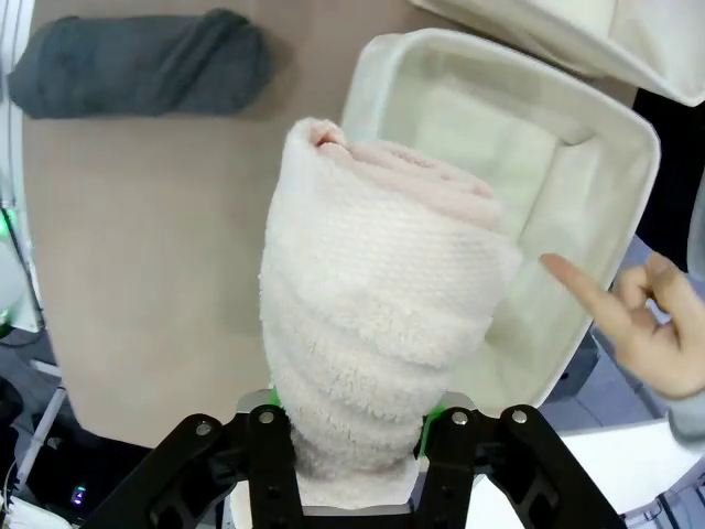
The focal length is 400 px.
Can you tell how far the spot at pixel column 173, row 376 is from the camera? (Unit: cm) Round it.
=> about 43 cm
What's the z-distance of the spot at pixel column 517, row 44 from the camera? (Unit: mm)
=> about 275 mm
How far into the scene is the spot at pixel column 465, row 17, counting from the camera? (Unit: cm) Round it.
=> about 26 cm
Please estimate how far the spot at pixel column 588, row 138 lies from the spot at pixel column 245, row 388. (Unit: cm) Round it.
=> about 45 cm
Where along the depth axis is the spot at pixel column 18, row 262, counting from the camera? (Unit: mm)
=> about 467 mm
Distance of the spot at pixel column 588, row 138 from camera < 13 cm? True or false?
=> false
